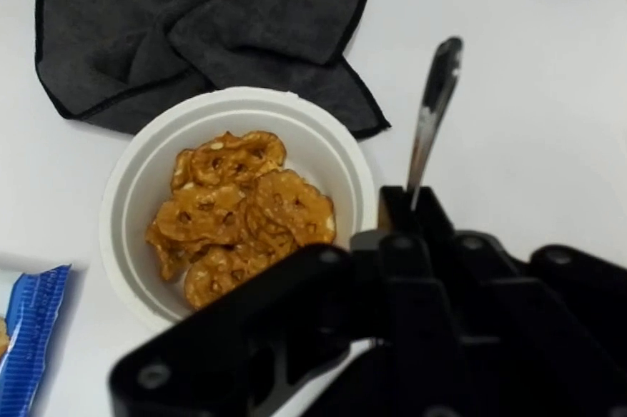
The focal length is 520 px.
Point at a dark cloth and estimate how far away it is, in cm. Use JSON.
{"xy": [204, 18], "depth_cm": 38.4}
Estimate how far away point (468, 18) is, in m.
0.420
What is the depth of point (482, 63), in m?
0.401
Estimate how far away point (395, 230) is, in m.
0.139
